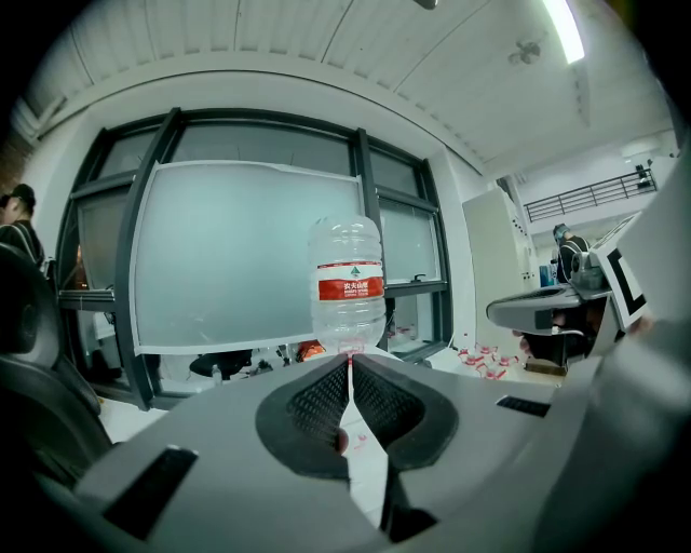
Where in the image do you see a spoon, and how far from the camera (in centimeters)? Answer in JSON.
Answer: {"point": null, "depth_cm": null}
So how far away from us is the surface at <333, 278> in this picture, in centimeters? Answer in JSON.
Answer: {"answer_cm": 42.3}
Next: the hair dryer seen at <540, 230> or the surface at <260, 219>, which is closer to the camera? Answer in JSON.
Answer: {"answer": null}
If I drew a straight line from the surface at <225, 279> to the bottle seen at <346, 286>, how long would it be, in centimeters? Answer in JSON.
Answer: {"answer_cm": 76.7}
